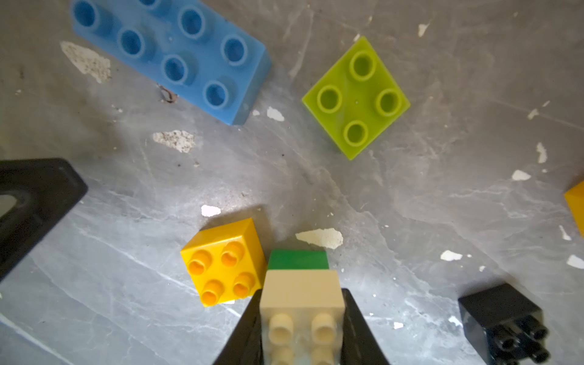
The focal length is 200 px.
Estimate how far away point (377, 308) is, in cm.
13.2
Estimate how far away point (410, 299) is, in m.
0.131
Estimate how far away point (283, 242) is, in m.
0.118
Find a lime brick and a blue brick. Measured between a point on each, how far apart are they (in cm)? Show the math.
Lime brick: pixel (356, 100), depth: about 8.1 cm
Blue brick: pixel (171, 38), depth: about 7.6 cm
Gap across the image: about 7.3 cm
Depth gap = 8.1 - 7.6 = 0.5 cm
Total distance = sqrt(gap across the image^2 + depth gap^2) = sqrt(7.3^2 + 0.5^2) = 7.3 cm
